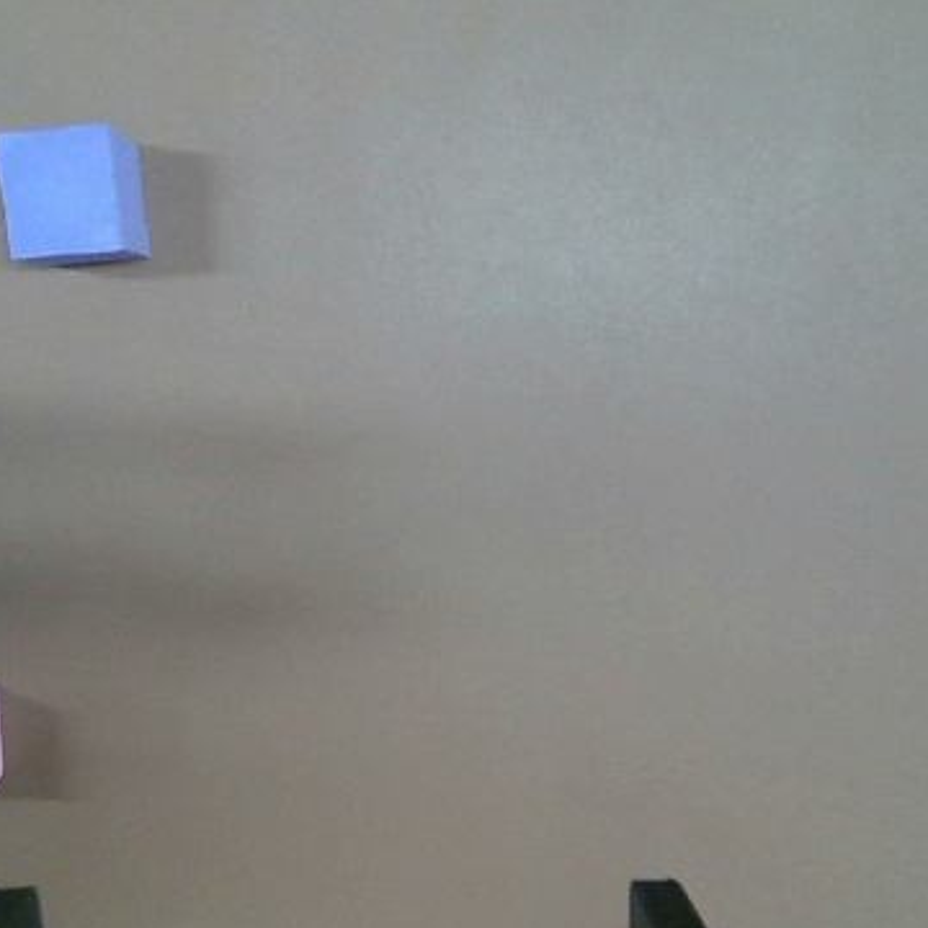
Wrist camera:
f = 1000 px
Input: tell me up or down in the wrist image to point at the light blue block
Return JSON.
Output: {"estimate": "up"}
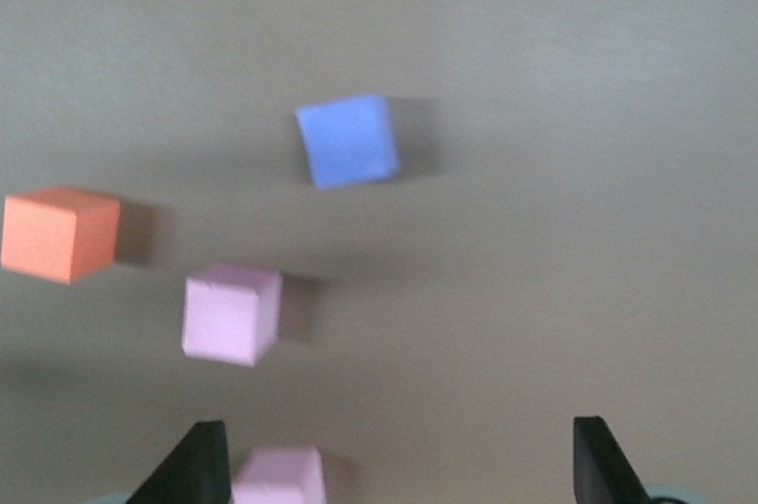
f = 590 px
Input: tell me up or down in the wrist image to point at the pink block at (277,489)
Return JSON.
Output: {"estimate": "down"}
